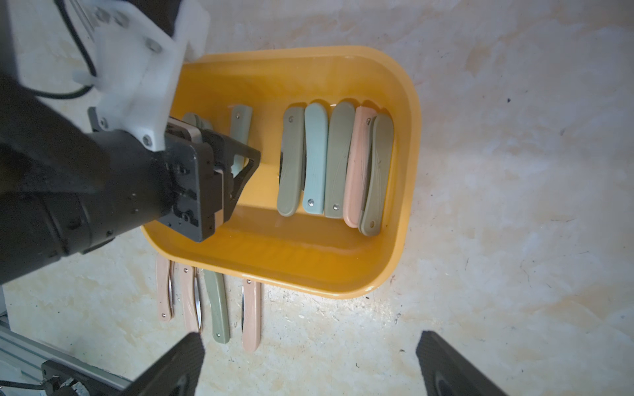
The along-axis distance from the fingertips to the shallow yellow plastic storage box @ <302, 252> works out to 0.12 m.
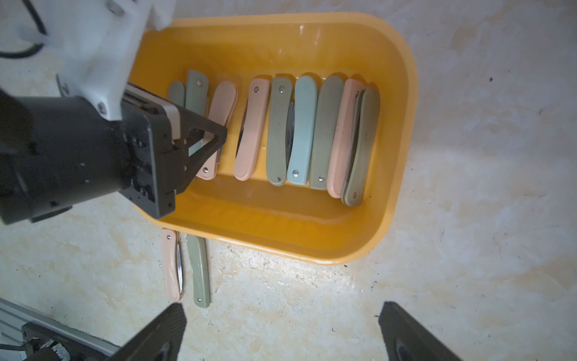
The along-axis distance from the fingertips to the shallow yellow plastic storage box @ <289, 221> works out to 0.12 m.
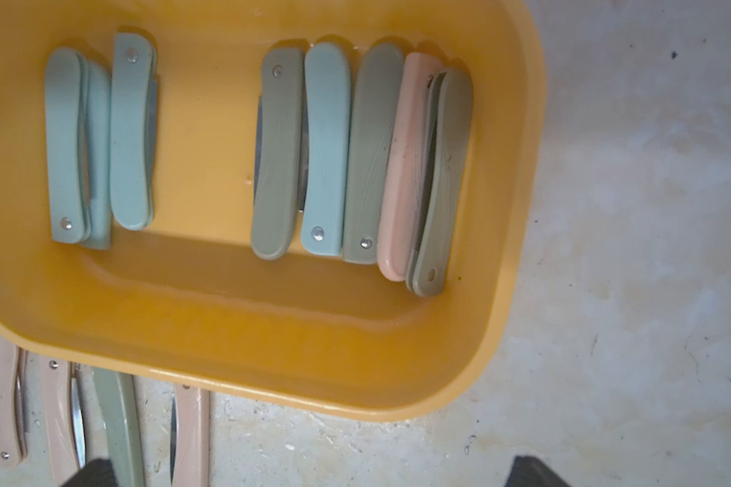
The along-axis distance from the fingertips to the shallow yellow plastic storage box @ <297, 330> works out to 0.10 m.
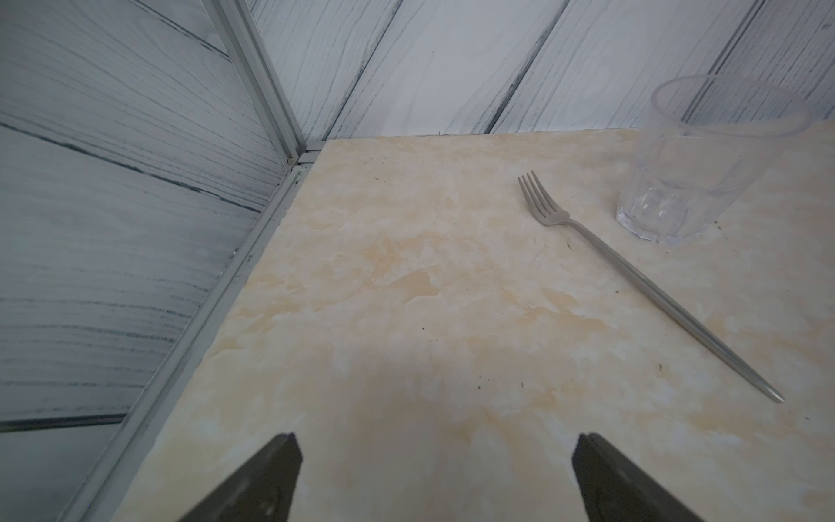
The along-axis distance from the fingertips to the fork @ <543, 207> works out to 0.20 m.
